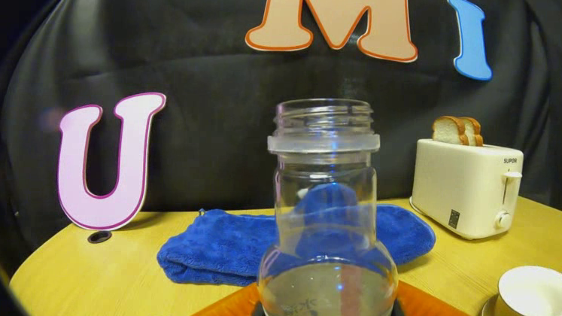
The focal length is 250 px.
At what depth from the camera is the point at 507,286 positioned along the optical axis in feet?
0.317

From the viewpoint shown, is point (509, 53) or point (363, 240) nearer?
point (363, 240)

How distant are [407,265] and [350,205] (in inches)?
8.35

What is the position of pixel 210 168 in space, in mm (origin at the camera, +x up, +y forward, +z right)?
(-21, 443, -135)

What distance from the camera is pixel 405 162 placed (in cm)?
44.5

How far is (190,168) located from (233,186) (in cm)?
9.3

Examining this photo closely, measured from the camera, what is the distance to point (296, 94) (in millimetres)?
421

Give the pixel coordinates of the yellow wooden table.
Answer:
(76, 286)

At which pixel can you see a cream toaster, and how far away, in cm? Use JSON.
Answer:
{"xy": [467, 188], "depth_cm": 26.6}

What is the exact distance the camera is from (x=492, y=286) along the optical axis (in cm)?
13.8

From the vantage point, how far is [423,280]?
0.181m

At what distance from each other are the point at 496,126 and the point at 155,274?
74.1 cm

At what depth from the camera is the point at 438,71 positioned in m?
0.403

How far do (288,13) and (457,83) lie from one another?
15.54 inches

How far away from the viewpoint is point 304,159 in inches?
3.31

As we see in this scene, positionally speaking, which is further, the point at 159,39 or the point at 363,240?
the point at 159,39

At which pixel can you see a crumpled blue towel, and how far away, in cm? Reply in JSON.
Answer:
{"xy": [226, 252], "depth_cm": 23.5}

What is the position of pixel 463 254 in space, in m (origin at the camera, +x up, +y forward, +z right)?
(-0.139, 0.217, 0.225)

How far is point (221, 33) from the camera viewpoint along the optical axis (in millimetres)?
401
